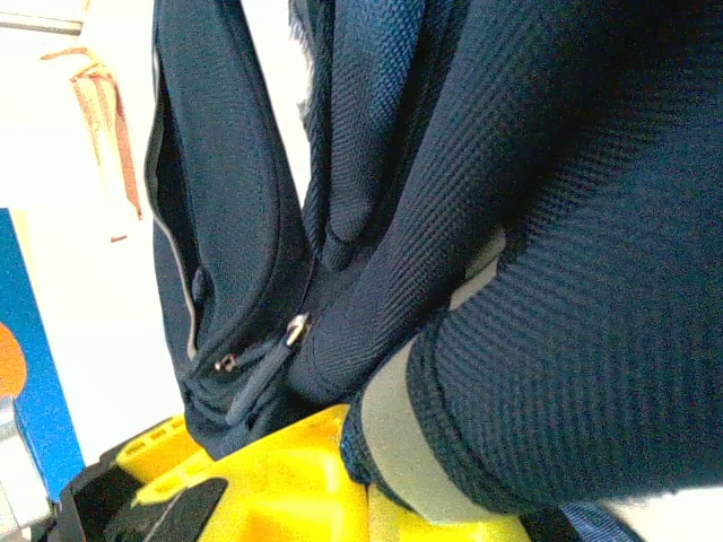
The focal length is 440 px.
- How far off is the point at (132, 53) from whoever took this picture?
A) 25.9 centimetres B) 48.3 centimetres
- B
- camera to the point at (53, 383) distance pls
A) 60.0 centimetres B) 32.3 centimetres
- A
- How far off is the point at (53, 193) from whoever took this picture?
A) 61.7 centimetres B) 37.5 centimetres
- A
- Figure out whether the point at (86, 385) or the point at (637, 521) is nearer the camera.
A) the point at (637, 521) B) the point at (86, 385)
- A
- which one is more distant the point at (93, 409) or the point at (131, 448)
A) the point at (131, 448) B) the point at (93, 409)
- B
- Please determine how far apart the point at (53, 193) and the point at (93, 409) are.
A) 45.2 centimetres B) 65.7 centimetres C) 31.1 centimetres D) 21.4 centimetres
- C
